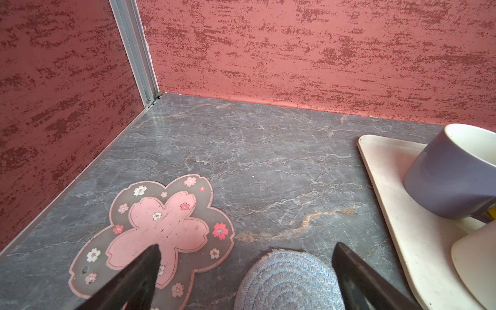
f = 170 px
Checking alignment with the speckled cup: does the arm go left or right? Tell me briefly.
Should be right.

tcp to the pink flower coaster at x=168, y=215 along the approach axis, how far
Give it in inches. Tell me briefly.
Roughly 3.7 in ahead of the tips.

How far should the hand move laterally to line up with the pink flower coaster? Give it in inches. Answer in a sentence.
My estimate is 3.6 in left.

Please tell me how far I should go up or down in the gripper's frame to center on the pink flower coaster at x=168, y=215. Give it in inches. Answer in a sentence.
The gripper should go 2.6 in down.

